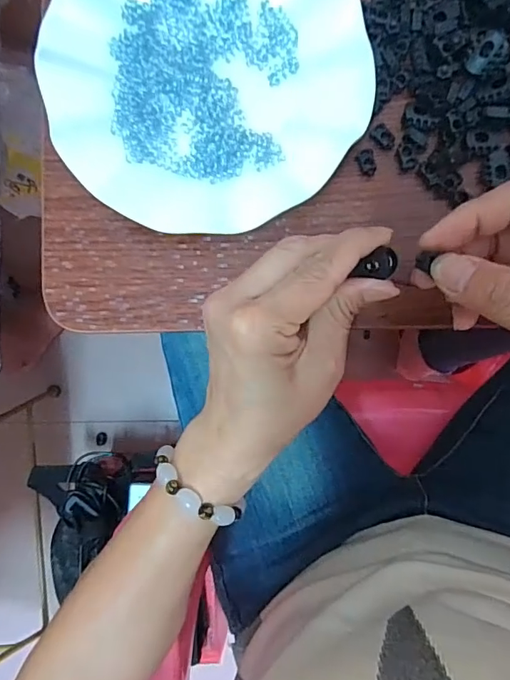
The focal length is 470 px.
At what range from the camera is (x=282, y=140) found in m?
0.29

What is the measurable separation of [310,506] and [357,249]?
26.1cm

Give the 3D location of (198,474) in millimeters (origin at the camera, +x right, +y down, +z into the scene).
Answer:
(-30, 71, 248)

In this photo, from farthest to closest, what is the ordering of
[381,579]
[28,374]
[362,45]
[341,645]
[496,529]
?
1. [28,374]
2. [496,529]
3. [381,579]
4. [362,45]
5. [341,645]

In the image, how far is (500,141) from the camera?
28.1 centimetres

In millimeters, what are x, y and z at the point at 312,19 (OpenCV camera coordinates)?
(34, -186, 286)

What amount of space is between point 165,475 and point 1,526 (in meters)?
0.76

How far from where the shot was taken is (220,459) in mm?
242

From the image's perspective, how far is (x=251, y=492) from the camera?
0.40 m

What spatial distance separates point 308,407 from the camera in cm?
23.2

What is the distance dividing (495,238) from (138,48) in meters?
0.23

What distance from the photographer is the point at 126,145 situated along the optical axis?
0.939ft

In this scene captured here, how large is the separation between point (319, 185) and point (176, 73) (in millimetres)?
111

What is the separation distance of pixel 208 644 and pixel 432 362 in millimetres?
503

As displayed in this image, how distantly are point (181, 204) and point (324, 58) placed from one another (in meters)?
0.12

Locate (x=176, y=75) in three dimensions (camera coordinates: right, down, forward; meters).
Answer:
(-0.047, -0.157, 0.292)

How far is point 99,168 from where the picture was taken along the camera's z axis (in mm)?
281

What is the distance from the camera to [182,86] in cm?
29.2

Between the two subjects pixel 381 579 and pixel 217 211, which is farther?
pixel 381 579

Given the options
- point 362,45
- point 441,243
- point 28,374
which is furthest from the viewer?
point 28,374

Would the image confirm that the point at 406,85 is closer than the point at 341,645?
No

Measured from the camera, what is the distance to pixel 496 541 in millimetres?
378

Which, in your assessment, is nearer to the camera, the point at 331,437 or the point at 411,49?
the point at 411,49
